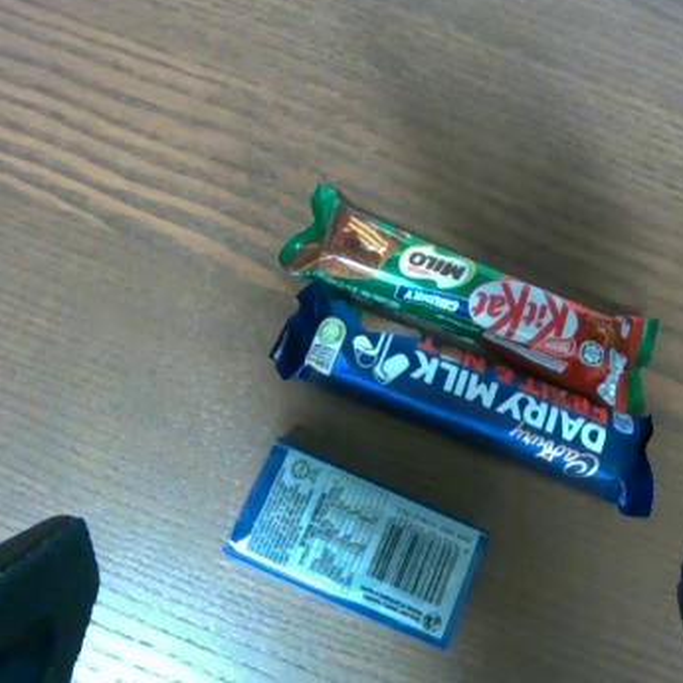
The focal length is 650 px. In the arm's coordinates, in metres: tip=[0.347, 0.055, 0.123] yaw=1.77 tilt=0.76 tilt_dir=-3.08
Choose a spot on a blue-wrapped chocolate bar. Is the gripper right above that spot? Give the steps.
Blue-wrapped chocolate bar: at (468, 390)
Going straight down, the gripper lands at: (331, 536)
Gap right in the image: about 0.046 m
Gap up in the image: about 0.048 m
Image right, in the arm's axes = (cos(yaw), sin(yaw)) = (cos(1.77), sin(1.77)) = (-0.198, 0.980)
Image up, in the arm's axes = (-sin(yaw), cos(yaw)) = (-0.980, -0.198)
Move = gap right * image right + gap up * image up = 0.046 * (-0.198, 0.980) + 0.048 * (-0.980, -0.198) = (-0.056, 0.036) m
Goal = tip + move = (0.347, 0.055) + (-0.056, 0.036) = (0.291, 0.091) m
Distance to move = sqrt((-0.056)^2 + 0.036^2) = 0.067 m
Lined up (within 0.02 m)? 0.067 >= 0.02, so no
